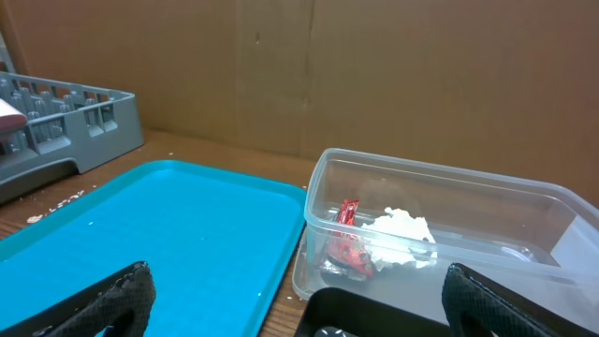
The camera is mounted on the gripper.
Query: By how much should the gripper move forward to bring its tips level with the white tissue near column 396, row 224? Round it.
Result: Roughly 0.25m ahead of the tips.
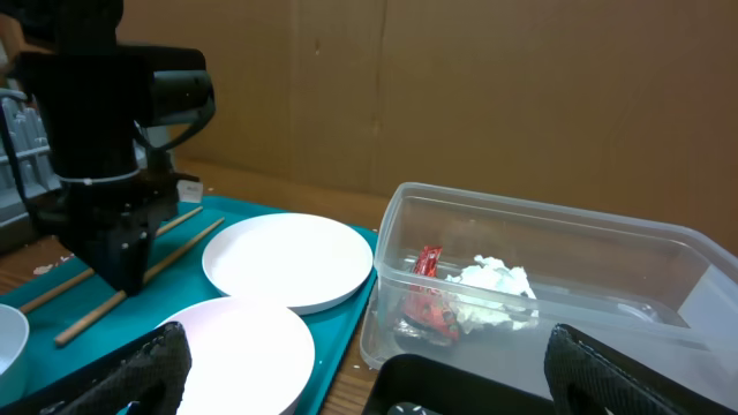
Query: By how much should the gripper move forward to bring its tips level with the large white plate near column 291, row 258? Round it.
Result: Roughly 0.30m ahead of the tips.
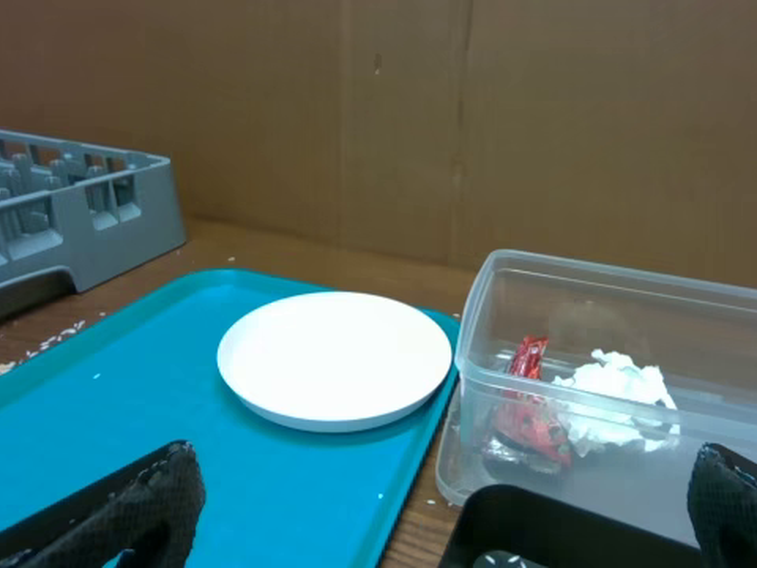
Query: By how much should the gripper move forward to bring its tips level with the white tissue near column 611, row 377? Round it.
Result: Roughly 0.25m ahead of the tips.
